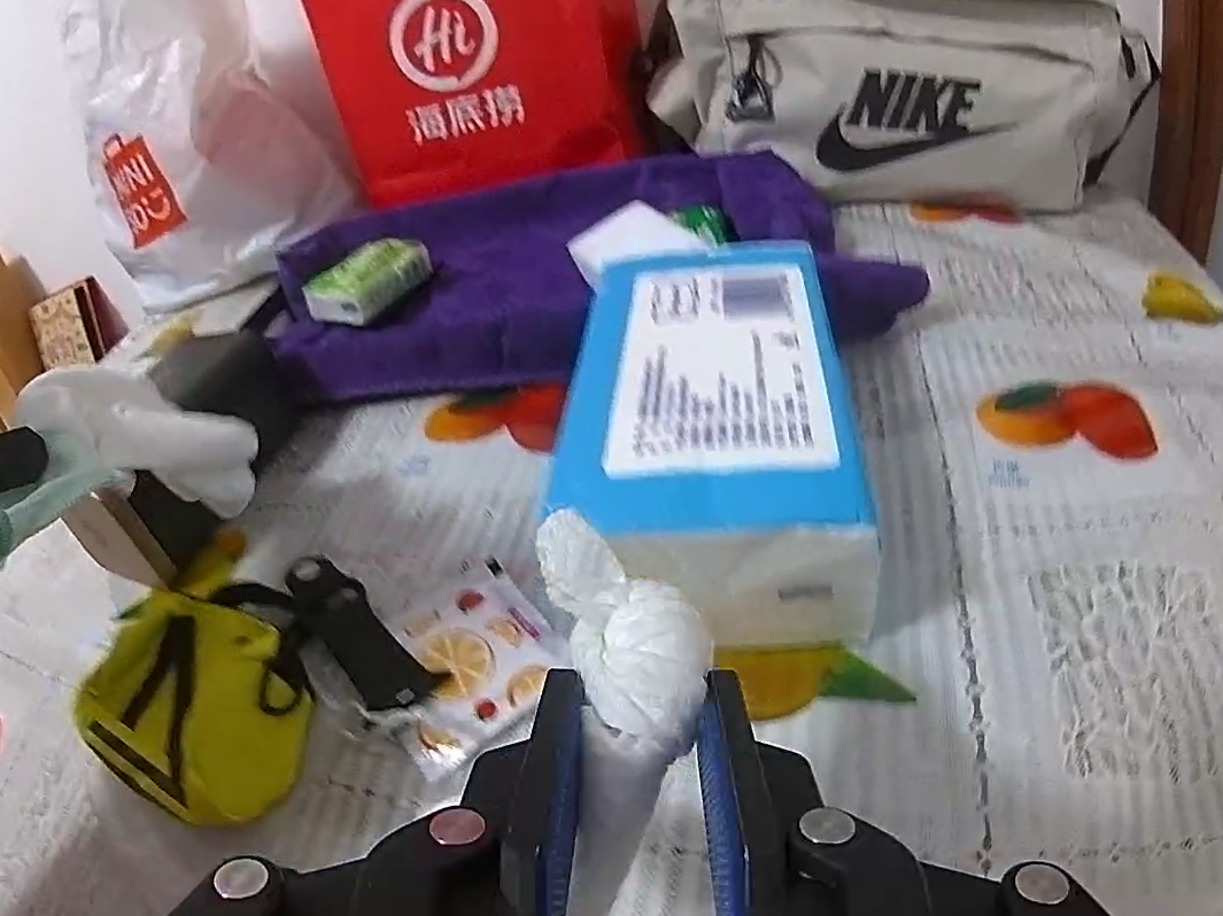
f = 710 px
### Sweeping across the image from its right edge, which of the white knotted soft roll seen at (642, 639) or the yellow pouch would the gripper draw level with first?
the white knotted soft roll

### Does a tool sliding straight from the white knotted soft roll to the yellow pouch move toward the image's left edge?
yes

### Suppose a depth sensor read the white knotted soft roll as exactly as far away as the yellow pouch, and the reading for the yellow pouch was accurate. Was the reading for the white knotted soft roll too low or too high?
too high

